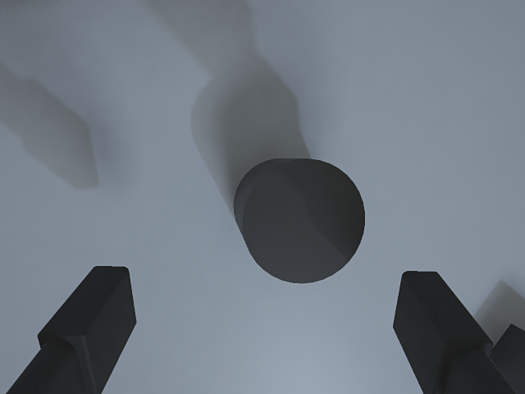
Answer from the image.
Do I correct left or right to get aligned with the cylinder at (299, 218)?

Right

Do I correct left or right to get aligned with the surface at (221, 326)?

Left

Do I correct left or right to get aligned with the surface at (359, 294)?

Right

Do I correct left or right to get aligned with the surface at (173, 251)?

Left

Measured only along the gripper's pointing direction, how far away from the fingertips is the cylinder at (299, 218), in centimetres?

2.1 centimetres

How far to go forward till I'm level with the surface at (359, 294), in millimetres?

56 millimetres

